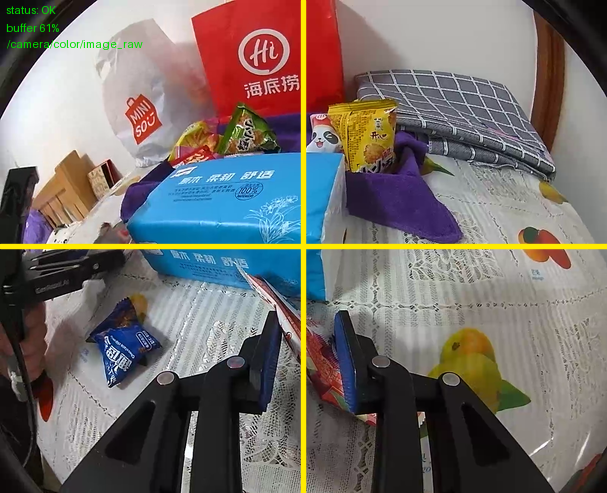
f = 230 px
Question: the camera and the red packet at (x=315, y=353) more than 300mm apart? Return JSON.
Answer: {"value": false}

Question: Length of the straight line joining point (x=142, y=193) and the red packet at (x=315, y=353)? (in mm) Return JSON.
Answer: {"value_mm": 277}

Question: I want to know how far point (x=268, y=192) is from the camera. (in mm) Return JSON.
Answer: {"value_mm": 122}

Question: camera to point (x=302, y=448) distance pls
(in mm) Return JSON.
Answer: {"value_mm": 84}

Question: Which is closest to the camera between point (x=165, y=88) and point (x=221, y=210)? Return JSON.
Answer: {"value": "point (x=221, y=210)"}

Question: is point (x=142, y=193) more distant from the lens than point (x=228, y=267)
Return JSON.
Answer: {"value": true}

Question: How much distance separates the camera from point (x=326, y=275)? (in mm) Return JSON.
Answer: {"value_mm": 125}

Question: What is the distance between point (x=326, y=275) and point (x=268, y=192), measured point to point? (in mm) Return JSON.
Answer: {"value_mm": 55}

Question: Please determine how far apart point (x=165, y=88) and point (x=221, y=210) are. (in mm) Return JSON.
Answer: {"value_mm": 376}

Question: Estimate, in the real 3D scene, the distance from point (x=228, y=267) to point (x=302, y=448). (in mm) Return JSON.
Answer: {"value_mm": 111}

